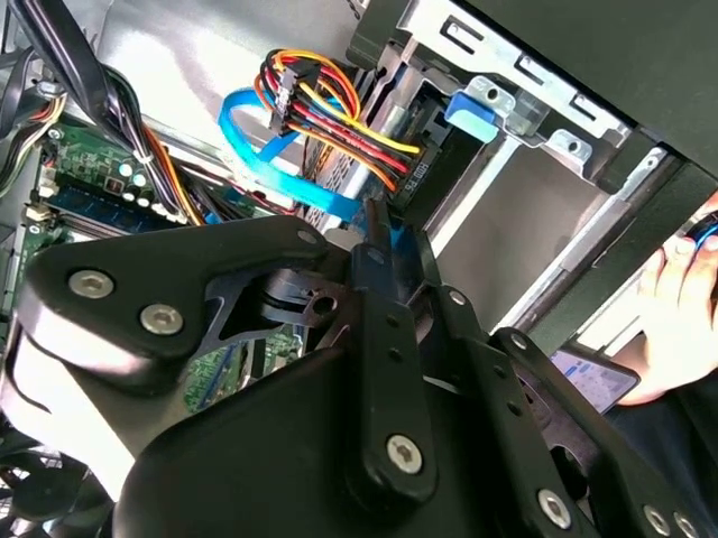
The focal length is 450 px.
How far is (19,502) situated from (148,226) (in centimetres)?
20.6

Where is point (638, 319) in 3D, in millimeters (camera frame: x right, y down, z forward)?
(270, 53, 423)

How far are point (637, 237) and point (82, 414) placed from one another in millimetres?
168

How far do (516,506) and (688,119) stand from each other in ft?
0.420

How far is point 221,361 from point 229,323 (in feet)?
0.938

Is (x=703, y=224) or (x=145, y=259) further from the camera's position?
(x=703, y=224)

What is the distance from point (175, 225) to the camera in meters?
0.294

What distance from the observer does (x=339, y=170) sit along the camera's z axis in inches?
7.79

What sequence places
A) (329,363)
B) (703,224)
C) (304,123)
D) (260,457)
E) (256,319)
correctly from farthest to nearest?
(703,224) > (304,123) > (256,319) > (329,363) > (260,457)

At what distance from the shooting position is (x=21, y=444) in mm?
318

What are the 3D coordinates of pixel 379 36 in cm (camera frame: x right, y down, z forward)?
(0.6, -6.0, 11.6)

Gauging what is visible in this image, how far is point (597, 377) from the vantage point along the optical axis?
0.448m

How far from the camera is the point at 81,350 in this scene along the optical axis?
0.067 m

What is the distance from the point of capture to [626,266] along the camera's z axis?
0.526 feet

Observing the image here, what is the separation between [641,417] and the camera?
22.33 inches

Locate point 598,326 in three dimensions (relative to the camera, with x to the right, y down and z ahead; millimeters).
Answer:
(231, 59, 424)

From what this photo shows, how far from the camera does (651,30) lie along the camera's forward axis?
0.387 feet

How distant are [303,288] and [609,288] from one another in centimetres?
12.1

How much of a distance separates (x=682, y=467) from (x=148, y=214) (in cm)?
63.5

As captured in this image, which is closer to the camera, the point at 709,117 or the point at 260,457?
the point at 260,457

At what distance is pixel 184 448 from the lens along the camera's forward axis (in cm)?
6.0

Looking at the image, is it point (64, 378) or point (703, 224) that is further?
point (703, 224)

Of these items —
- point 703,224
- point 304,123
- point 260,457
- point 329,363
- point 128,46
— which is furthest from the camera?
point 703,224
